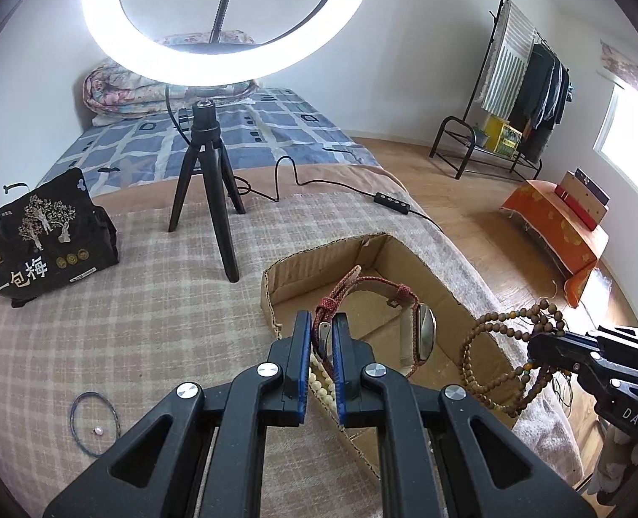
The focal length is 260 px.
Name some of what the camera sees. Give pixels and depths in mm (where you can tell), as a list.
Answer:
- cardboard box [407,257]: 289 mm
- black snack bag [44,240]
- brown wristwatch [419,337]: 113 mm
- black tripod [209,190]: 254 mm
- dark thin bangle [93,423]

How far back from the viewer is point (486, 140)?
4.928ft

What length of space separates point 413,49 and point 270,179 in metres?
1.660

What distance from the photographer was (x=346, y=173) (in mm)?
529

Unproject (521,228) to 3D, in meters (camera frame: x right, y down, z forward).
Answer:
(1.280, -0.186, 1.277)

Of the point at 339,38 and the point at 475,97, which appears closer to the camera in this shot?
the point at 339,38

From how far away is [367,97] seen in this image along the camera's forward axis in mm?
1483

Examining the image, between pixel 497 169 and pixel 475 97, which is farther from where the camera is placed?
pixel 497 169

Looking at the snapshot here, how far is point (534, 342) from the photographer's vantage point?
11.0cm

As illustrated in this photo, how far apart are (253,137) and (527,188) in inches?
58.49

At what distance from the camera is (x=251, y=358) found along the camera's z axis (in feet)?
0.768

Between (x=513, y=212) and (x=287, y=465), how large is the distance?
1705mm

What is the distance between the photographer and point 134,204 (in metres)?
0.353

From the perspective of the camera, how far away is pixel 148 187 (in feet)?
1.280

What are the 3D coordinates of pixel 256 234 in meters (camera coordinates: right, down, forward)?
(-0.087, -0.034, 0.355)

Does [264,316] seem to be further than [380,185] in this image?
No

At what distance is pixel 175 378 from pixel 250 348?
8.4cm

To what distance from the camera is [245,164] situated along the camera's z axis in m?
0.524
